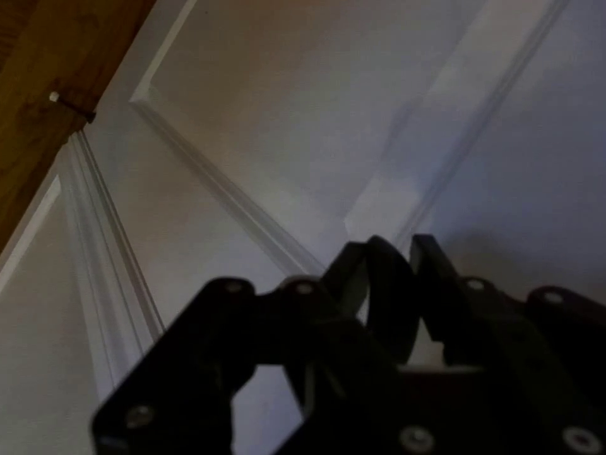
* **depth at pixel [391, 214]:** 24.6 centimeters
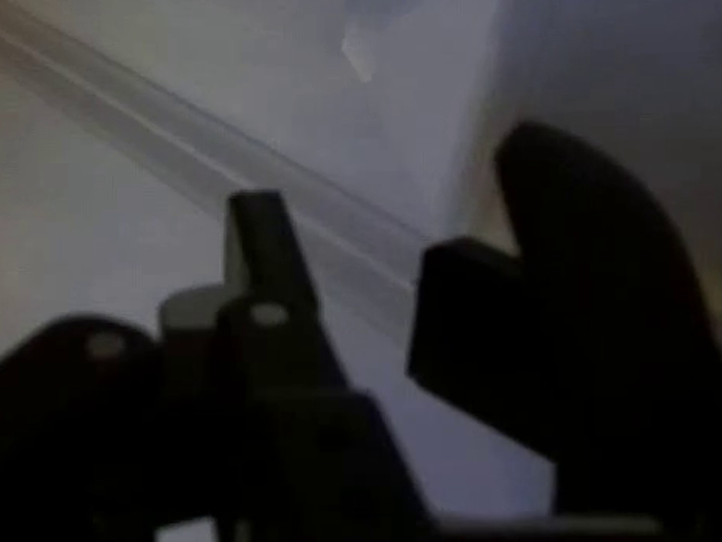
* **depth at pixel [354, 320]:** 23.9 centimeters
